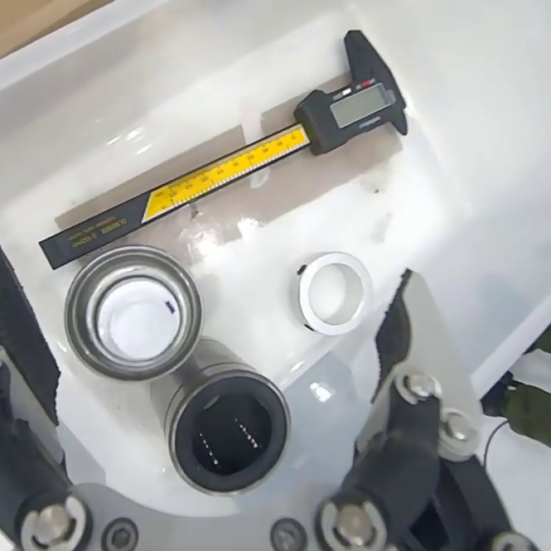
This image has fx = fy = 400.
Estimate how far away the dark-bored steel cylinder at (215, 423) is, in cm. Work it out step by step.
True span: about 4.7 cm
Edge pixels: (173, 462), (265, 378)
Apparent span = sqrt((265 - 173)^2 + (462 - 378)^2) = 125 px
Distance from the camera = focal length * true span / apparent span = 400 * 4.7 / 125 = 15.0 cm
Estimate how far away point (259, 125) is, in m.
0.236
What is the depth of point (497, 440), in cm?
118.9
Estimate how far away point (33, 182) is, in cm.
20.1
